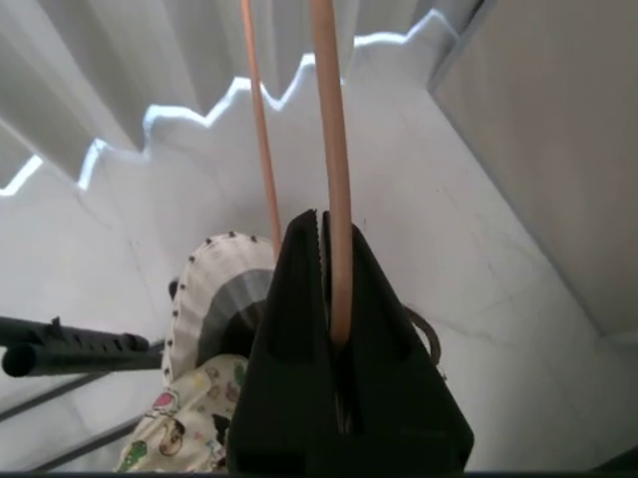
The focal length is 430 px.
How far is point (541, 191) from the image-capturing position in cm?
106.6

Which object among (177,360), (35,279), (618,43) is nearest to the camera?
(177,360)

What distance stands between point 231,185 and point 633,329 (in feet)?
3.283

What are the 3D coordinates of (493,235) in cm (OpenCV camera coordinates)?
(44.7, -0.9, 113.8)

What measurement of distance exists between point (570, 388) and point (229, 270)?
873mm

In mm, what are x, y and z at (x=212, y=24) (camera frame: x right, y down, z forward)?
(-230, -461, 897)

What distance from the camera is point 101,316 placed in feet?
3.311

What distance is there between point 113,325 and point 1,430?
0.338 meters

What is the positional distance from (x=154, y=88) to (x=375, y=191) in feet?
2.014

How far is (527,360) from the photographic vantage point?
41.93 inches

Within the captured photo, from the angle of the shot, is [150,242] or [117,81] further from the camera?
[150,242]

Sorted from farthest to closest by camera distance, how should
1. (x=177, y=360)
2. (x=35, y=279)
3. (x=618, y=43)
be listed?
1. (x=35, y=279)
2. (x=618, y=43)
3. (x=177, y=360)

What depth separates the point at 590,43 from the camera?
0.837 m

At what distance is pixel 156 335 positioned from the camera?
1.006 m

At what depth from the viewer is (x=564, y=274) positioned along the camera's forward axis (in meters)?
1.108

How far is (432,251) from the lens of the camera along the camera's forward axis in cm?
111.9

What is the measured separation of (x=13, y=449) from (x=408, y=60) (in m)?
1.433

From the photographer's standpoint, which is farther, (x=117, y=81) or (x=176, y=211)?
(x=176, y=211)

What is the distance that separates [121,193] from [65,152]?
16.4cm

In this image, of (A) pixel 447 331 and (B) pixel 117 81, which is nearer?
(B) pixel 117 81

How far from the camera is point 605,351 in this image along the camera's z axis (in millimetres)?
1082

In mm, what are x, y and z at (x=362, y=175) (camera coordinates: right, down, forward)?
(113, -170, 1161)

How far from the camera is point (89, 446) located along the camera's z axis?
3.044ft
